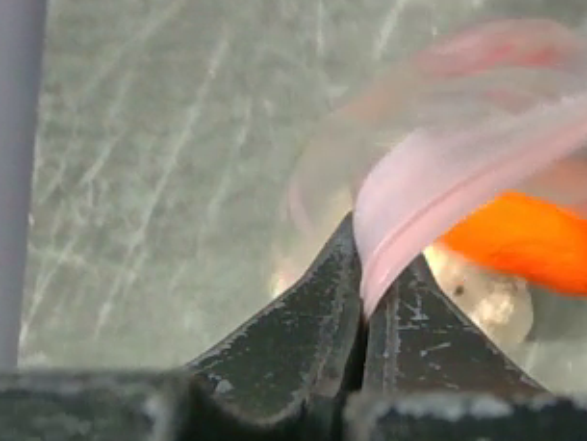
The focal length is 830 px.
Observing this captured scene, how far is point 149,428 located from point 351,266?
8.1 cm

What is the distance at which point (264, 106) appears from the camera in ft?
1.57

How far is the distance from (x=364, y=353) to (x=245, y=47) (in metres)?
0.41

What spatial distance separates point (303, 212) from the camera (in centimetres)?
46.8

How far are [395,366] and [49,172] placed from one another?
1.611 feet

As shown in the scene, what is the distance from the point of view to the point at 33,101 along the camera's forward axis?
55.2 centimetres

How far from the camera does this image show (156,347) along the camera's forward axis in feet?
1.68

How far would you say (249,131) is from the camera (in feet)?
1.59

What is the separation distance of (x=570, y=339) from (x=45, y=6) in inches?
15.09

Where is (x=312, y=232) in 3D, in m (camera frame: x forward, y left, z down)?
(0.467, -0.012, 0.006)

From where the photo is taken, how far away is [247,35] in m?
0.48

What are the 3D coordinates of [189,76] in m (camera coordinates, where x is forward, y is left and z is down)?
(0.500, 0.060, -0.086)

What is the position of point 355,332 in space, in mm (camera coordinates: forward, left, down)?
(94, -7, 12)

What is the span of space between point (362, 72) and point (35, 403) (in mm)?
428

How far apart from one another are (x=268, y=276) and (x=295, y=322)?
0.38 metres

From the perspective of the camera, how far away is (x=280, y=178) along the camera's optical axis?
1.559 feet

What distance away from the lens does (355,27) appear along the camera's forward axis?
45.4 cm

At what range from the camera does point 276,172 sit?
477 mm
